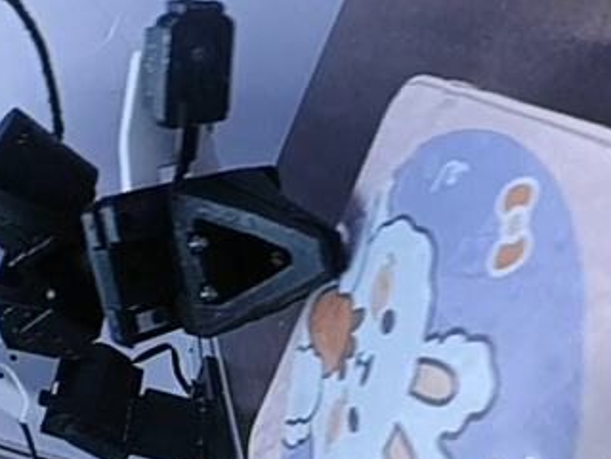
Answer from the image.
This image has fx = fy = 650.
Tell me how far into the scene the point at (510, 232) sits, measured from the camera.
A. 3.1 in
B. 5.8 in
B.
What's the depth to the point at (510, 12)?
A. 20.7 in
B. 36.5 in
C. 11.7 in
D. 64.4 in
C.
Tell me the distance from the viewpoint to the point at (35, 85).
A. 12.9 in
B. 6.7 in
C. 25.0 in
C.
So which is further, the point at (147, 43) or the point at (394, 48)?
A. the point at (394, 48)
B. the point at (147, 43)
A.
